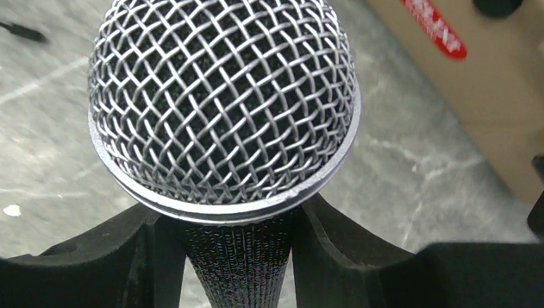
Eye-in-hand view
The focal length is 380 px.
### Checking: how far is the point at (151, 62) from my camera right now, in inches?
about 2.8 in

### When you look at this photo, can you tell me which of the two, the point at (48, 50) or the point at (313, 53), is positioned farther away from the camera that took it?
the point at (48, 50)

### What's the distance to the point at (466, 175) from the camera position, in inches?
about 14.0 in

### Does the point at (372, 147) lie farther from the camera than the point at (175, 227)?
yes

### From the viewpoint of this shot, is the point at (72, 140) under 5 in away?
no

